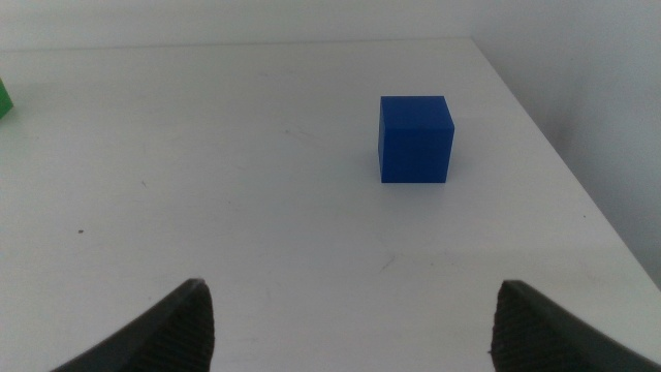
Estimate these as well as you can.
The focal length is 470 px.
<question>If the wrist camera were rolled a full turn about its viewing axis before the shot, which side of the blue cube at <416, 125> would the green cube at <5, 101> appear on, right or left?</question>
<answer>left</answer>
<question>Asked which side of the green cube at <5, 101> the blue cube at <416, 125> is on, which answer would be the truth, left or right?</question>
<answer>right</answer>
